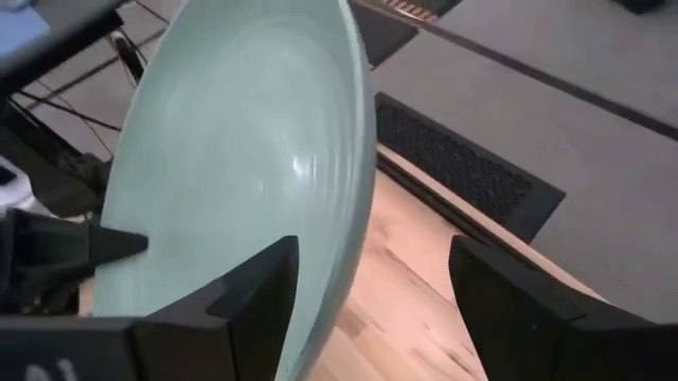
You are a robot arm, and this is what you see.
Looking at this photo, what's the depth of point (379, 32), in m? Reply in plain English.
The depth of point (379, 32) is 2.31 meters.

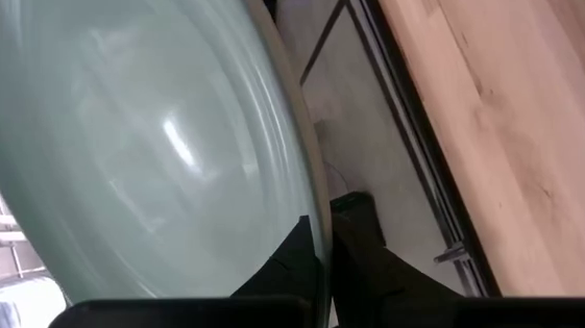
Looking at this photo, what's the depth of point (489, 210), in m? Reply in plain English.
The depth of point (489, 210) is 0.42 meters.

